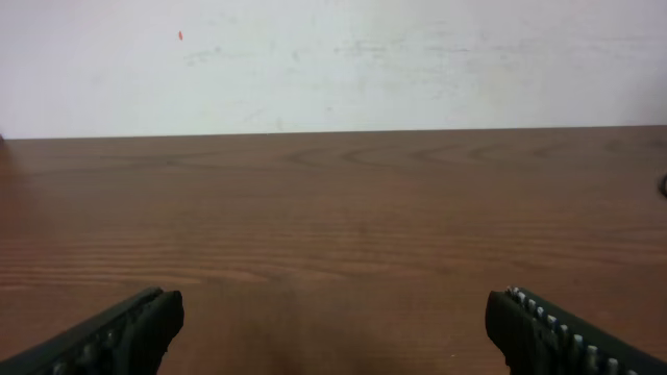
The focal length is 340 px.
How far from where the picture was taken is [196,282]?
1.043ft

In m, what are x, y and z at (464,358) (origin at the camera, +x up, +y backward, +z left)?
(-0.129, -0.253, -0.097)

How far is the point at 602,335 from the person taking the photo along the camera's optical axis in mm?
67

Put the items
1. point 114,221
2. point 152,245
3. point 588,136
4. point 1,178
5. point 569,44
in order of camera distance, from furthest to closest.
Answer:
point 588,136, point 569,44, point 1,178, point 114,221, point 152,245

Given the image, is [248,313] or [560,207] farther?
[560,207]

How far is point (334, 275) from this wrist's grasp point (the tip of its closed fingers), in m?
0.235

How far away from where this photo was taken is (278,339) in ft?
0.879

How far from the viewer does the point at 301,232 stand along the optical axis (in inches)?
14.94

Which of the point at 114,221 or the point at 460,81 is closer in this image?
the point at 114,221

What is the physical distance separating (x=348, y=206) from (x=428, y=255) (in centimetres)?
11.8

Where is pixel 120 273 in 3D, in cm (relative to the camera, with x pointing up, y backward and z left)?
(-8.3, -32.7, 21.1)

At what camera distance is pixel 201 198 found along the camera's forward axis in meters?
0.438

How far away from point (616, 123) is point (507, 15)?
1.052ft

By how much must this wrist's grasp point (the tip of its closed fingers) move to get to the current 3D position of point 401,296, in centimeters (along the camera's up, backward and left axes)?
(-6.4, -20.8, -6.0)

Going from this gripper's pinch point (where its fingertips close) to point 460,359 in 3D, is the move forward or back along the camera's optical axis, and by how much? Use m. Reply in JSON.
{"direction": "forward", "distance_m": 0.157}

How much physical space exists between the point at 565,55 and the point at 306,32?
434 millimetres

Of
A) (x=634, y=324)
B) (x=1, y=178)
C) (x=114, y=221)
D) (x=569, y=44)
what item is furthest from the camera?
(x=569, y=44)

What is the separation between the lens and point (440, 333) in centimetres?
27.1

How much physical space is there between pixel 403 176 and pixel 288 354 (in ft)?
0.979

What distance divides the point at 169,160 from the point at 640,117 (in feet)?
2.770

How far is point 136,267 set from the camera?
335 mm

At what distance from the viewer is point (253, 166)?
0.511 metres

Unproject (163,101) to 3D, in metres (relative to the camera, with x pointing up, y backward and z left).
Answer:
(0.148, -0.573, 0.295)

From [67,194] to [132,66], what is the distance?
0.228 meters

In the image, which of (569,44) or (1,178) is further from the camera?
(569,44)

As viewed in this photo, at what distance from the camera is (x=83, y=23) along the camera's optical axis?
1.658 feet

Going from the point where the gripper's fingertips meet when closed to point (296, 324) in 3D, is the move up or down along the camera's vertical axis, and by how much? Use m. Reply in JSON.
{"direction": "down", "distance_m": 0.079}
